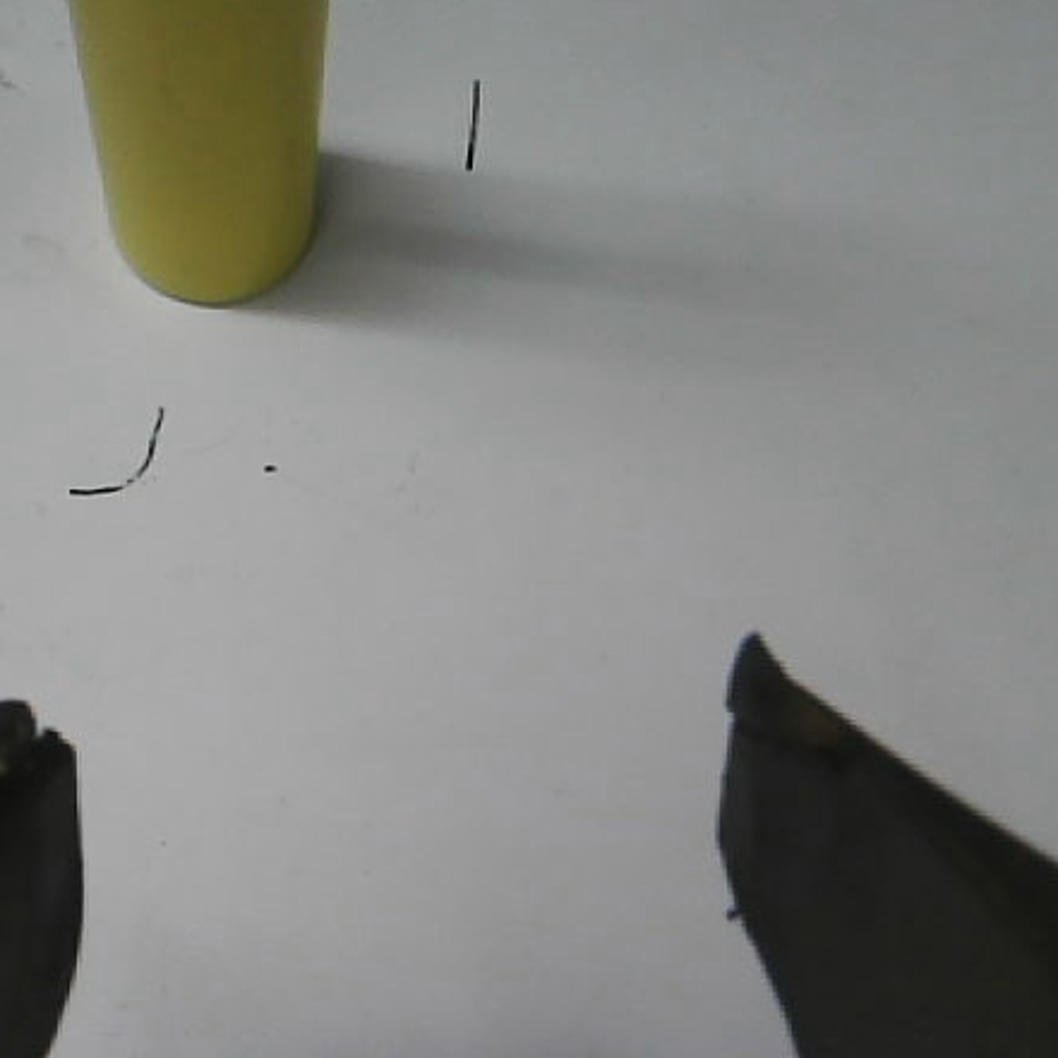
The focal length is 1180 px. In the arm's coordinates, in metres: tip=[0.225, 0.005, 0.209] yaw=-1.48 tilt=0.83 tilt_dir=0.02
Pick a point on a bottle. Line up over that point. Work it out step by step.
Bottle: pixel (197, 3)
Spot straight below the gripper: (340, 946)
Offset right in the picture ≈ -0.035 m
Offset up in the picture ≈ 0.177 m
Picture right, in the arm's axes = (cos(yaw), sin(yaw)) = (cos(-1.48), sin(-1.48)) = (0.091, -0.996)
Picture up, in the arm's axes = (-sin(yaw), cos(yaw)) = (0.996, 0.091)
Move = offset right × picture right + offset up × picture up = -0.035 × (0.091, -0.996) + 0.177 × (0.996, 0.091) = (0.173, 0.051) m
Goal = tip + move = (0.225, 0.005) + (0.173, 0.051) = (0.398, 0.056) m
Length of the move = √(0.173² + 0.051²) = 0.180 m
Lined up before moving (within 0.02 m)? 0.180 ≥ 0.02, so no
